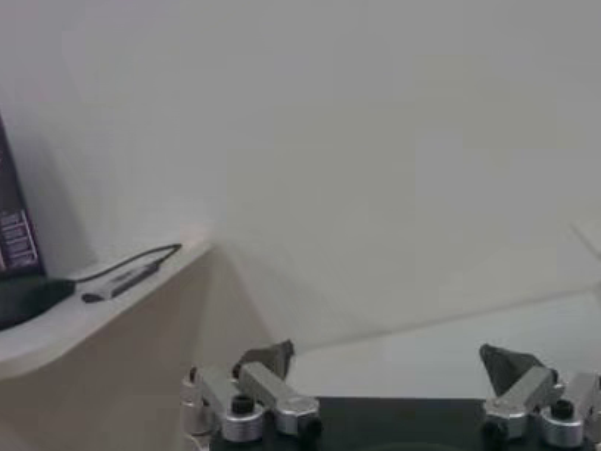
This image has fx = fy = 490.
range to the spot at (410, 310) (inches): 26.5
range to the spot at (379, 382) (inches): 22.4
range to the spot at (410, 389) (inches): 21.0
